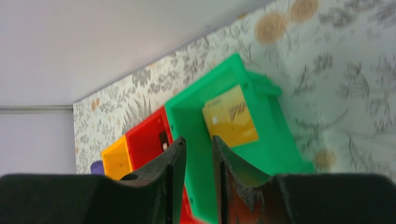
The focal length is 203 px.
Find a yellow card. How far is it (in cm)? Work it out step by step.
Position in the image: (230, 117)
Endpoints: (219, 96), (237, 145)
Apparent span = √((237 - 219)² + (145 - 96)²) = 52 px
Physical span ≈ 6.7 cm
Distance = focal length × physical span / apparent span = 203 × 6.7 / 52 = 26.2 cm
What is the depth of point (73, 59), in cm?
37.1
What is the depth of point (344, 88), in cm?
19.5
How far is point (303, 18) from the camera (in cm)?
21.9
